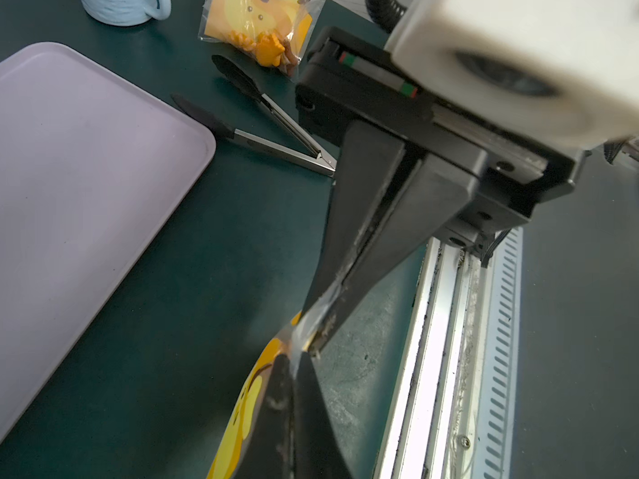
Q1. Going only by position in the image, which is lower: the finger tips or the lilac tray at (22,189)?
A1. The finger tips are lower in the image.

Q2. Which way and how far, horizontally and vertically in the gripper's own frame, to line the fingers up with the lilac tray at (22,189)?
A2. The gripper should go 27.8 cm to the left and 4.4 cm down.

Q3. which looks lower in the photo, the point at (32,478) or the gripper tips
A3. The point at (32,478) is lower in the photo.

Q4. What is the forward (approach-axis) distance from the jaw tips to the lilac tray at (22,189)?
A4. About 22.4 cm along the axis.

